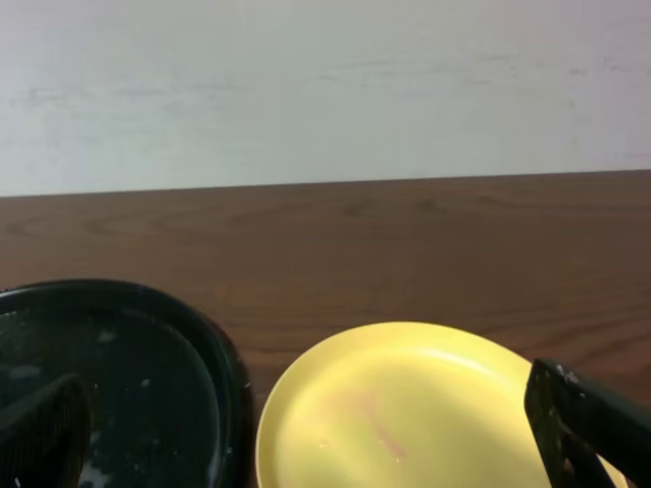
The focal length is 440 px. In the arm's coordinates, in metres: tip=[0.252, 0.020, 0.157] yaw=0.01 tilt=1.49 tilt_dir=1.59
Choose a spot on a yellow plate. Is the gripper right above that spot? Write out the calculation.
Yellow plate: at (395, 412)
Spot straight below the gripper: below the image
Gap right in the image ≈ 0.049 m
Gap up in the image ≈ 0.126 m
Image right, in the arm's axes = (cos(yaw), sin(yaw)) = (cos(0.01), sin(0.01)) = (1.000, 0.010)
Image up, in the arm's axes = (-sin(yaw), cos(yaw)) = (-0.010, 1.000)
Move = gap right × image right + gap up × image up = 0.049 × (1.000, 0.010) + 0.126 × (-0.010, 1.000) = (0.048, 0.126) m
Goal = tip + move = (0.252, 0.020) + (0.048, 0.126) = (0.300, 0.146) m
Distance to move = √(0.048² + 0.126²) = 0.135 m
Lined up (within 0.02 m)? 0.135 ≥ 0.02, so no
